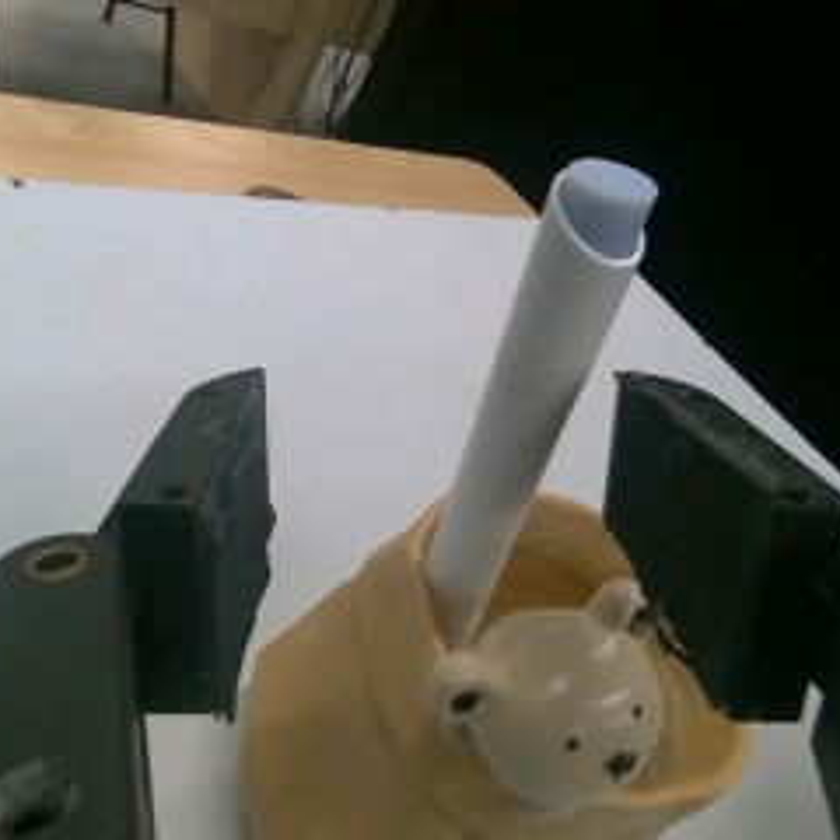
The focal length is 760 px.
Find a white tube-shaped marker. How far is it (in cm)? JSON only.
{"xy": [589, 239], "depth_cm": 8.8}
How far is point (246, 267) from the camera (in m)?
0.318
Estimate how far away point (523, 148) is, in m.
1.271
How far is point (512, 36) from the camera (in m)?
1.251
